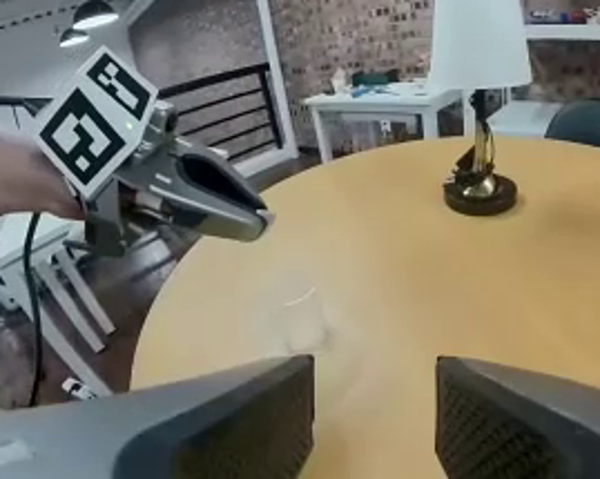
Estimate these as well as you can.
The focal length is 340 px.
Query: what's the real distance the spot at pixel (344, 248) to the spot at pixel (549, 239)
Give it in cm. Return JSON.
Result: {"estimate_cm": 31}
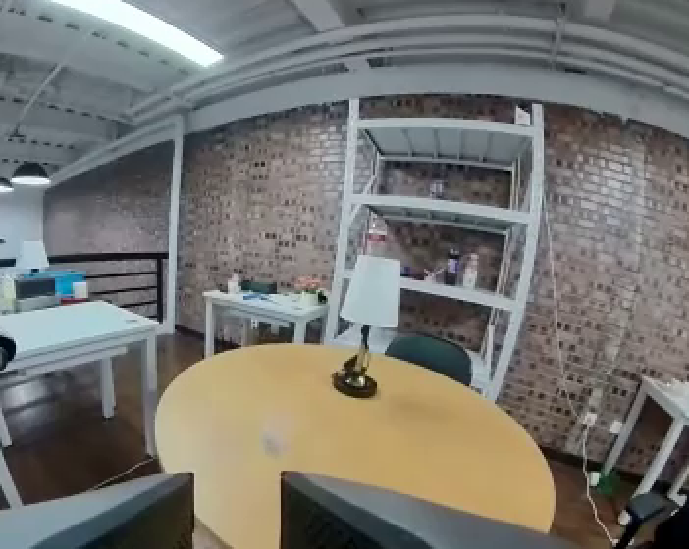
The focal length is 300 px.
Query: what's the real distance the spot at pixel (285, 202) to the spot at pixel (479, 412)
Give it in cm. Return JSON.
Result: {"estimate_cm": 221}
